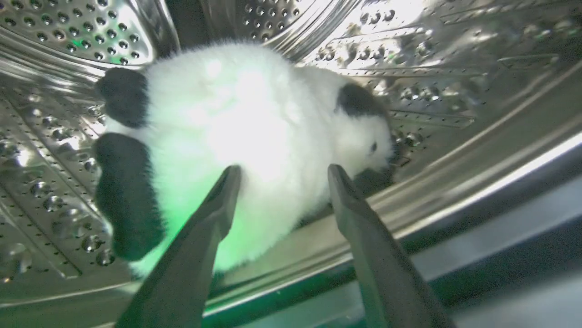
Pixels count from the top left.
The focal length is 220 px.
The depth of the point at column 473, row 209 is 8 centimeters.
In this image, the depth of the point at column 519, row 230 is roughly 7 centimeters.
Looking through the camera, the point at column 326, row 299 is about 9 centimeters away.
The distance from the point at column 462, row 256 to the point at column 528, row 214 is 3 centimeters.
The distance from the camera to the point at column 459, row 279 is 8 centimeters.
